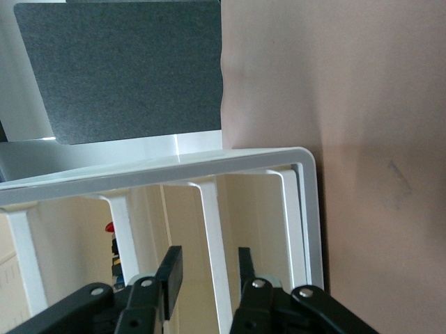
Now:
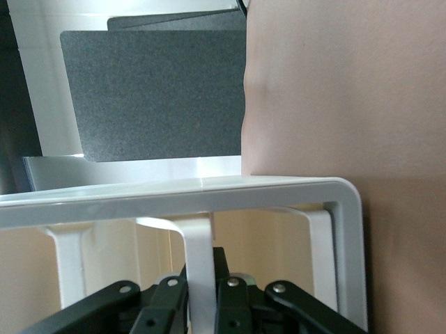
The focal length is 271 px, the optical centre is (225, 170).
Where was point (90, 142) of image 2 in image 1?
[61, 125]
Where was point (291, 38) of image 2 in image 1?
[263, 34]
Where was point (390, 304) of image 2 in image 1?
[334, 227]
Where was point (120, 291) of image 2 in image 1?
on the gripper
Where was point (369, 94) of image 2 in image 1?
[319, 89]
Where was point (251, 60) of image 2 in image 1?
[227, 45]
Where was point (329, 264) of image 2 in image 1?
[296, 206]
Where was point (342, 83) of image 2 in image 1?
[302, 78]
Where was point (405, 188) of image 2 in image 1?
[340, 152]
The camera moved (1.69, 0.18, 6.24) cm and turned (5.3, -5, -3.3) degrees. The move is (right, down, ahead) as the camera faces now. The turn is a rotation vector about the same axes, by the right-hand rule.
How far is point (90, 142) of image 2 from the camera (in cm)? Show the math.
Match in image 1: (61, 125)
Lens distortion: small
Corrected for the turn = (61, 125) rotated by (-5.3, 5, 3.3) degrees = (95, 144)
Disparity in x = 95 - 90 = 5 px, too small to triangulate
Estimated depth ≈ 252.7 cm
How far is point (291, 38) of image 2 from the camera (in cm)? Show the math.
Match in image 1: (263, 34)
Lens distortion: small
Corrected for the turn = (263, 34) rotated by (-5.3, 5, 3.3) degrees = (292, 65)
Disparity in y = 65 - 38 = 27 px
Pixels from centre = 65 - 170 = -105 px
Depth = (focal length × move down - pixels from centre × move ahead) / disparity = (271 × 0.18 - (-105) × 6.24) / 27 = (48.78 - (-655.2)) / 27 = 703.98 / 27 = 26.1 cm
